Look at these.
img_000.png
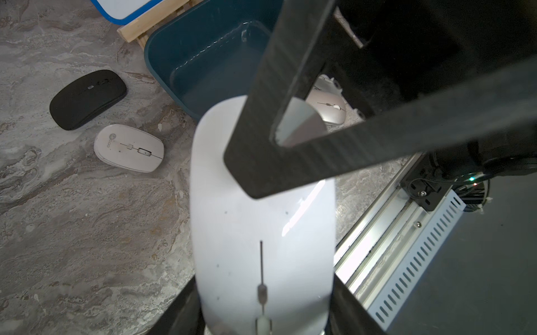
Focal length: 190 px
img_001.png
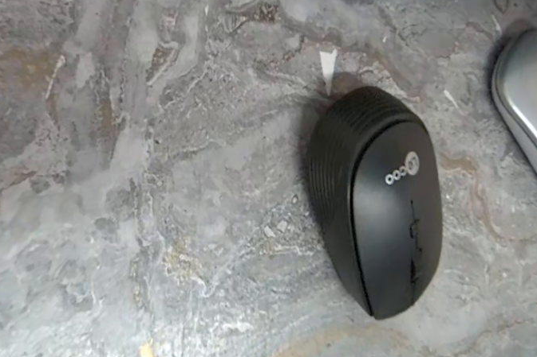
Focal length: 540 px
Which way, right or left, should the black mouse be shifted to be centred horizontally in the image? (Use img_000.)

Right.

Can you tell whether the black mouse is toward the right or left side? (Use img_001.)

Right.

